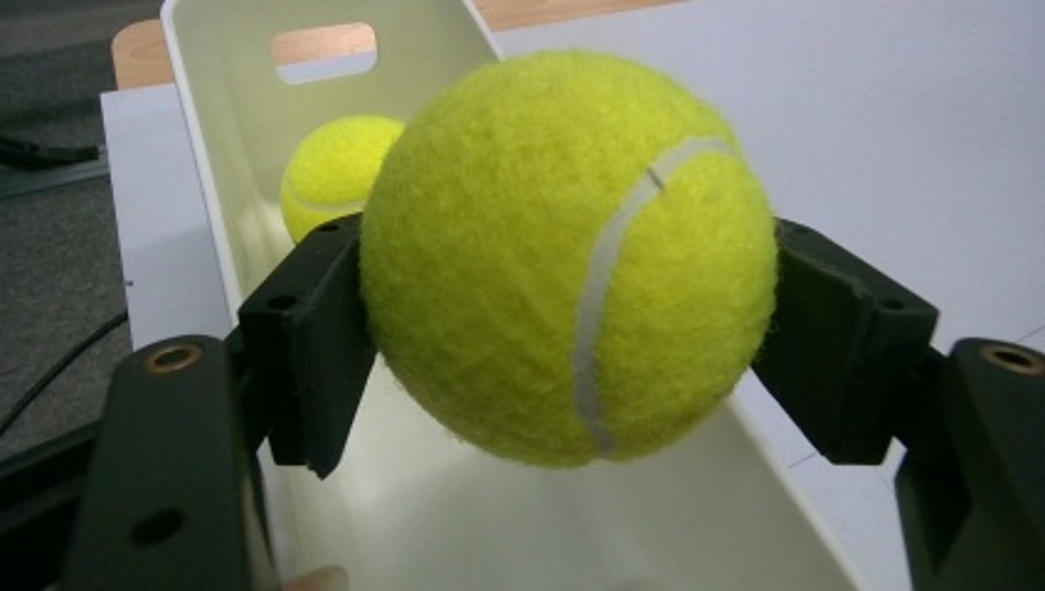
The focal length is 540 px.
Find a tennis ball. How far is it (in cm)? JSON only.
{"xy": [568, 262], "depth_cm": 7.0}
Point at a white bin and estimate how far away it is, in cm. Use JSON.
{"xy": [430, 515], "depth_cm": 19.0}
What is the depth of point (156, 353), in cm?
7.4
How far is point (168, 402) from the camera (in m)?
0.064
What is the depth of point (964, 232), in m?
0.293
